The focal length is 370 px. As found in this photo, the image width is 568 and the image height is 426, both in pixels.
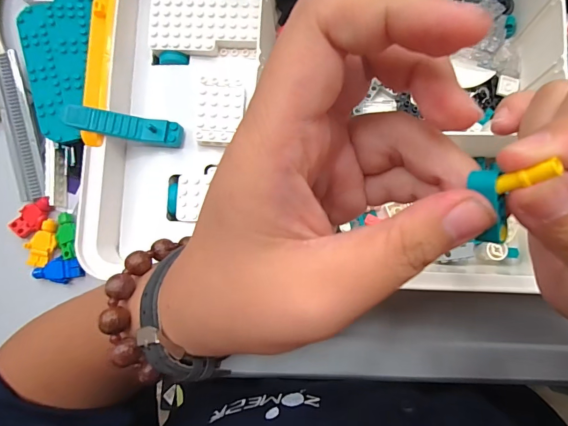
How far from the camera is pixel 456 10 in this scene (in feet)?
0.249

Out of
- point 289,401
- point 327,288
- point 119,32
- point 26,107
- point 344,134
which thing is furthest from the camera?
point 26,107

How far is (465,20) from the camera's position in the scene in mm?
76

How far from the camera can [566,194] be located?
8.8 cm

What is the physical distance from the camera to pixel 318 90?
8.9 centimetres

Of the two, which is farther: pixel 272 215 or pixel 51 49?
pixel 51 49

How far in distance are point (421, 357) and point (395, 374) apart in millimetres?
25

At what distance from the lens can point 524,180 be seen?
8.8cm

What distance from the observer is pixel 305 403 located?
21.0 centimetres

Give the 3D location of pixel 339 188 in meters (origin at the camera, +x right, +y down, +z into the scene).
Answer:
(0.020, -0.009, 0.124)

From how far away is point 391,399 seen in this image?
23.6cm

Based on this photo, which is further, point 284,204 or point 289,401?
point 289,401

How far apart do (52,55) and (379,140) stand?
333mm

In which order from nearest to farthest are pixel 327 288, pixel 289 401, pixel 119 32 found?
pixel 327 288 < pixel 289 401 < pixel 119 32

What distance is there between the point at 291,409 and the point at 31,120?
12.38 inches

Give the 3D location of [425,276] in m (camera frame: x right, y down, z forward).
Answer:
(0.090, 0.040, 0.221)

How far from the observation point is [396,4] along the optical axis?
0.257 feet

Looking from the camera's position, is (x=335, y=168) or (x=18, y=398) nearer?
(x=335, y=168)

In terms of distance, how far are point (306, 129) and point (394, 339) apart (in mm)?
253

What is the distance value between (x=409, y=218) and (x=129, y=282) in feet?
0.361

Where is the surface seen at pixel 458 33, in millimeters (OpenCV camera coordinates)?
(39, -40, 77)

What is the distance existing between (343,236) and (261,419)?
146 mm

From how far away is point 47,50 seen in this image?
0.335 m
